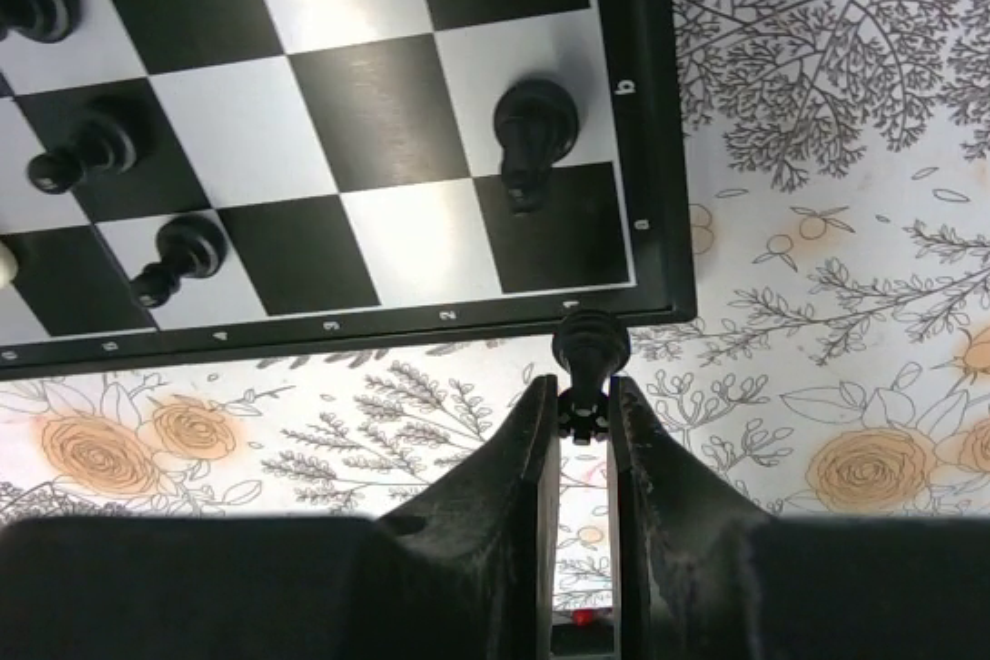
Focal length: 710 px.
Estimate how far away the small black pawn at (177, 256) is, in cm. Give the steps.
Physical size ≈ 2.3 cm
Edge pixels: (131, 284), (220, 231)
Size in pixels = √((220 - 131)² + (284 - 231)²) = 104 px
Depth = focal length · physical size / size in pixels = 710 · 2.3 / 104 = 15.7 cm
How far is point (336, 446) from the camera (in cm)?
23.5
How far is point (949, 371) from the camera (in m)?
0.20
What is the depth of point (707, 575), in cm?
4.3
